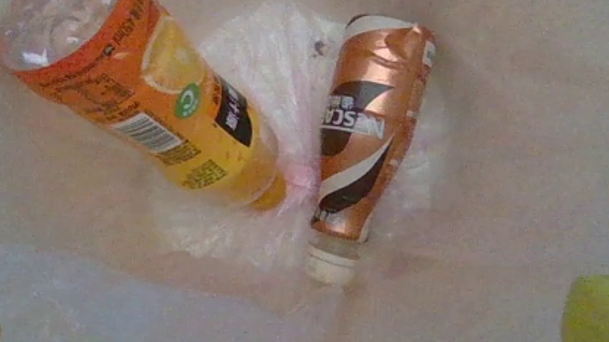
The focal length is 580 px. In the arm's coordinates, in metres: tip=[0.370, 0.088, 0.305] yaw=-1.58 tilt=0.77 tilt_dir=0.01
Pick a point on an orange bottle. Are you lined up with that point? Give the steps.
Orange bottle: at (143, 79)
Spot straight below the gripper: (288, 283)
Offset right in the picture: about -0.055 m
Offset up in the picture: about 0.077 m
Picture right, in the arm's axes = (cos(yaw), sin(yaw)) = (cos(-1.58), sin(-1.58)) = (-0.009, -1.000)
Picture up, in the arm's axes = (-sin(yaw), cos(yaw)) = (1.000, -0.009)
Move = offset right * picture right + offset up * picture up = -0.055 * (-0.009, -1.000) + 0.077 * (1.000, -0.009) = (0.077, 0.054) m
New position = tip + move = (0.370, 0.088) + (0.077, 0.054) = (0.447, 0.142) m
Length of the move = sqrt(0.077^2 + 0.054^2) = 0.094 m
Lined up (within 0.02 m)? 0.094 >= 0.02, so no
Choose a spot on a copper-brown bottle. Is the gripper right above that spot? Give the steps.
Copper-brown bottle: at (363, 132)
Spot straight below the gripper: (288, 283)
Offset right in the picture: about 0.045 m
Offset up in the picture: about 0.083 m
Picture right, in the arm's axes = (cos(yaw), sin(yaw)) = (cos(-1.58), sin(-1.58)) = (-0.009, -1.000)
Picture up, in the arm's axes = (-sin(yaw), cos(yaw)) = (1.000, -0.009)
Move = offset right * picture right + offset up * picture up = 0.045 * (-0.009, -1.000) + 0.083 * (1.000, -0.009) = (0.083, -0.046) m
New position = tip + move = (0.370, 0.088) + (0.083, -0.046) = (0.453, 0.042) m
Length of the move = sqrt(0.083^2 + (-0.046)^2) = 0.095 m
Lined up (within 0.02 m)? 0.095 >= 0.02, so no
